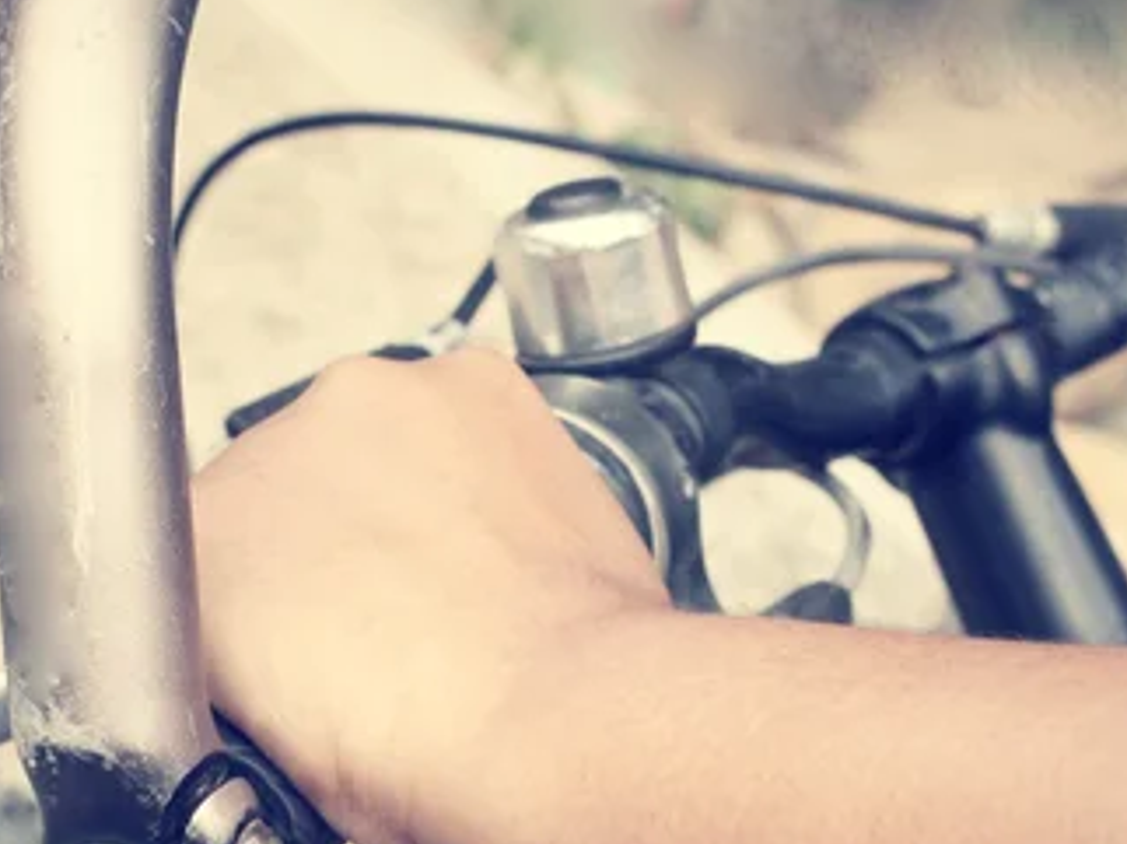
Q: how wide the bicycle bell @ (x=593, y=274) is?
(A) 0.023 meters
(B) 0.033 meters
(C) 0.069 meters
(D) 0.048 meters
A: B
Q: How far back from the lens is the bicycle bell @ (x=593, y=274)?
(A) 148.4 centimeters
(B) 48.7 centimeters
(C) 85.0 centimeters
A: B
